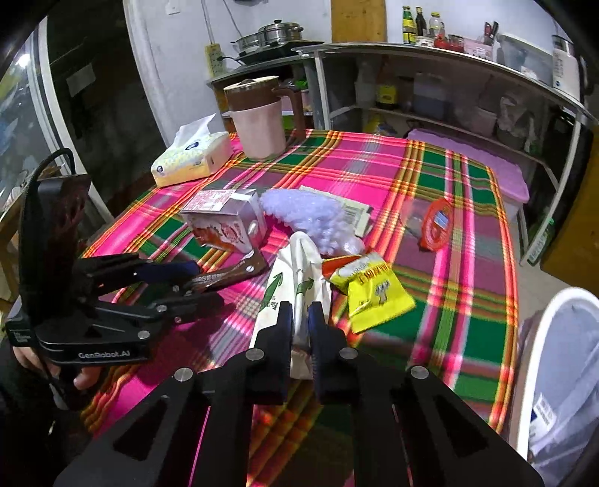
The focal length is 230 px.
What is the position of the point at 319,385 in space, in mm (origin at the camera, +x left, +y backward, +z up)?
(-7, -68, -45)

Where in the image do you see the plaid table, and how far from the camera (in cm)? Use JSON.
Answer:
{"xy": [467, 177], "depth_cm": 25.1}

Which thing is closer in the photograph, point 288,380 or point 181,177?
point 288,380

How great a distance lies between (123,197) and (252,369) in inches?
76.50

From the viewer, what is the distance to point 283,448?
0.334 feet

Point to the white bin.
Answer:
(561,360)

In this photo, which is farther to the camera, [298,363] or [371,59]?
[371,59]

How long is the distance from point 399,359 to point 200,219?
0.20 m

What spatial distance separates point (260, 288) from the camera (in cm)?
18.8

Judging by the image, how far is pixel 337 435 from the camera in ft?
0.34

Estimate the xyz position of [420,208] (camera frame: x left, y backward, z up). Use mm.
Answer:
(-133, -222, 47)

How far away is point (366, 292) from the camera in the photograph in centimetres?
15.1

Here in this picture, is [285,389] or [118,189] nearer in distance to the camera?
[285,389]

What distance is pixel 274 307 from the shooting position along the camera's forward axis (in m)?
0.15

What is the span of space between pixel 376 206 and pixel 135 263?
0.801 ft

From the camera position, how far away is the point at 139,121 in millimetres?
1431

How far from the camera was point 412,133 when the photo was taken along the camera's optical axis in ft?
2.69

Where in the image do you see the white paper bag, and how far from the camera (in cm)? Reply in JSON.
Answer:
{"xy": [300, 285], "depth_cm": 14.2}

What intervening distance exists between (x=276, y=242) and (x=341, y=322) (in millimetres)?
102

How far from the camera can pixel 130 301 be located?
199mm
